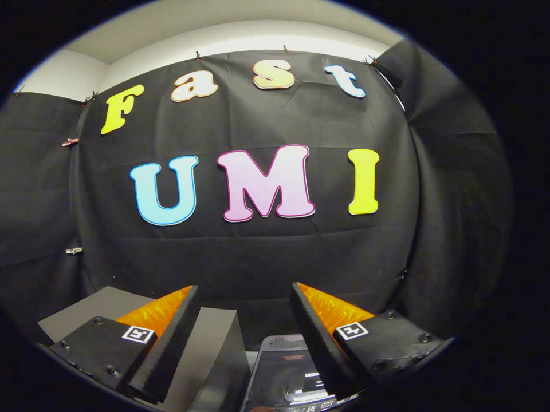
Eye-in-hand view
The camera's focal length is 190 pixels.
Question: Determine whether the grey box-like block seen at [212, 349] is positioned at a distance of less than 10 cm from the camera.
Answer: no

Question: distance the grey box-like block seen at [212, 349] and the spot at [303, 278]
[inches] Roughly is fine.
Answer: About 24 in.

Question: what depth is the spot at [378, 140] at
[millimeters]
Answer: Approximately 742 mm.

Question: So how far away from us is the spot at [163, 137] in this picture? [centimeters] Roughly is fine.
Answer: It's 64 cm away.

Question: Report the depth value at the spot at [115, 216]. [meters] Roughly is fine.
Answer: The depth is 0.63 m.

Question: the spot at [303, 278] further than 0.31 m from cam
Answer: yes

